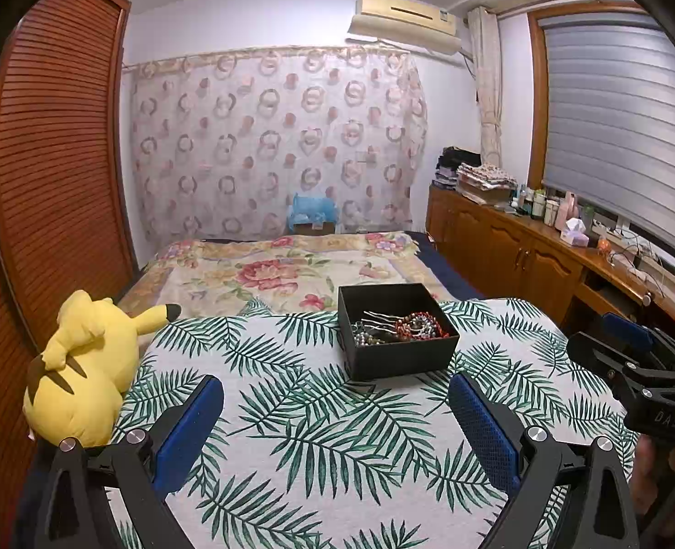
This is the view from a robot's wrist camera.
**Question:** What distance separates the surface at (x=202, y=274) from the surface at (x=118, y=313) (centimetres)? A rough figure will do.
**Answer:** Roughly 62 cm

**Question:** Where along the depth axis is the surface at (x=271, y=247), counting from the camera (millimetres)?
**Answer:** Roughly 1425 mm

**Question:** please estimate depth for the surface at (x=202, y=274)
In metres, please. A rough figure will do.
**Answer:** Roughly 1.15 m

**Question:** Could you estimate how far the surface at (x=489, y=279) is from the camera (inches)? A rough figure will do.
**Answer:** Roughly 64 in

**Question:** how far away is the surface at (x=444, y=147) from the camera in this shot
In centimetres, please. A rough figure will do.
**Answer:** Roughly 211 cm

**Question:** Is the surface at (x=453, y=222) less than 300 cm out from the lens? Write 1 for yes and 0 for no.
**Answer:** 1

